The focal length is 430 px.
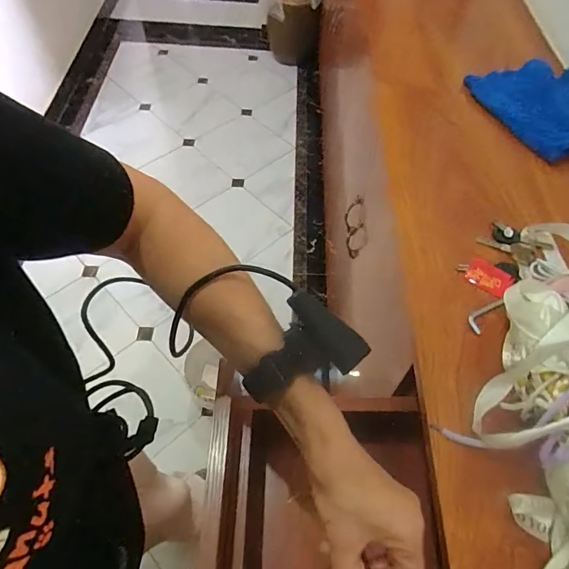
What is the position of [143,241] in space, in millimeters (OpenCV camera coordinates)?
(-106, -32, 332)

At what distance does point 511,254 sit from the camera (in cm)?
51.0

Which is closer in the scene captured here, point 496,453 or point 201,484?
point 496,453

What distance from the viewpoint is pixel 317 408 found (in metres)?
0.311

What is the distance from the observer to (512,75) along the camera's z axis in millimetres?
710

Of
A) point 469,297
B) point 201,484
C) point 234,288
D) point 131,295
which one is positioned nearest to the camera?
point 234,288

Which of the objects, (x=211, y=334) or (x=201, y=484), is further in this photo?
(x=201, y=484)

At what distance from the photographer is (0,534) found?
0.201m

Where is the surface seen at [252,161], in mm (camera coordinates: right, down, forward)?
(-155, -603, 2134)

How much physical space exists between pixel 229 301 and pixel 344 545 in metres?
0.189

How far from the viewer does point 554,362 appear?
0.383 m

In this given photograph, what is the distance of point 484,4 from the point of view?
1.044m

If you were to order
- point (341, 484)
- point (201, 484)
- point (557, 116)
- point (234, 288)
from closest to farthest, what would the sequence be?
point (341, 484), point (234, 288), point (557, 116), point (201, 484)

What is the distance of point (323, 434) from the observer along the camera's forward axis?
0.306 metres

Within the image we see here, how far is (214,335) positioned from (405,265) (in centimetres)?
28.5

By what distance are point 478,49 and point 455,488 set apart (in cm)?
118.7

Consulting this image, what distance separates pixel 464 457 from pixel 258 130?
6.926 feet

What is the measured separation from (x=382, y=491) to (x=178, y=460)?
3.655ft

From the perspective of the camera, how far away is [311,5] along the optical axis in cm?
237.1

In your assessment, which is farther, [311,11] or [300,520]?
[311,11]

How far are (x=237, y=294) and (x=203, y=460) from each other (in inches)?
42.33

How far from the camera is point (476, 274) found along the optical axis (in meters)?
0.489

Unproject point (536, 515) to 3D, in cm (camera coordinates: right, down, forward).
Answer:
(20.8, 19.1, 34.6)
